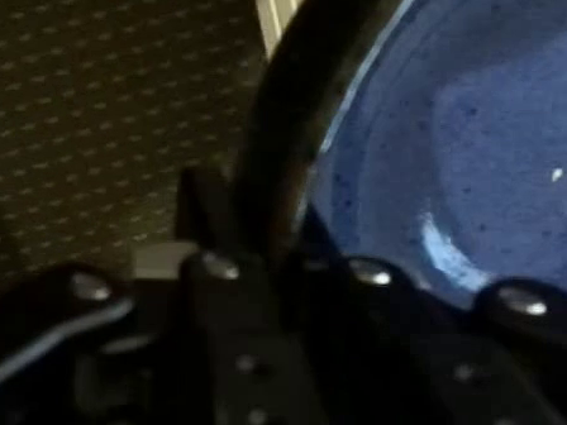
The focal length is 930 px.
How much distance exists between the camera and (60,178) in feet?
3.43

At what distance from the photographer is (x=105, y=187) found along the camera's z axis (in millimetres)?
1067

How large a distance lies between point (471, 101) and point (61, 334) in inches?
5.20

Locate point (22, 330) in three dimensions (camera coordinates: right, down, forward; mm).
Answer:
(-31, 14, 107)

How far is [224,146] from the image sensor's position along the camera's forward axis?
1.08 metres

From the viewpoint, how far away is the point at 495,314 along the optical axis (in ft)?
0.43

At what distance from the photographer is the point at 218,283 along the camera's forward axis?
0.12m

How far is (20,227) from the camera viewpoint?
1.06 meters

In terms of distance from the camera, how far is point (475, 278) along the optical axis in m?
0.22

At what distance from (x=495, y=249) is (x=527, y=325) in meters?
0.10

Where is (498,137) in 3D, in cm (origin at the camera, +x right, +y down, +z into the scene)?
(4.6, -1.7, 22.1)

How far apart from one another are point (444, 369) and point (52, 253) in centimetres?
102.8

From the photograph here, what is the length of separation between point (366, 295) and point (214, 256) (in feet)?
0.07

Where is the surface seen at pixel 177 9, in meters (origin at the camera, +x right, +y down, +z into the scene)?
(-0.112, -0.218, 0.986)

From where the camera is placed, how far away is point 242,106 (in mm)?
1065

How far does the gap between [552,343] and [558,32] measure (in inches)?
4.37

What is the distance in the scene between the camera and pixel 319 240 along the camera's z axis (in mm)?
147
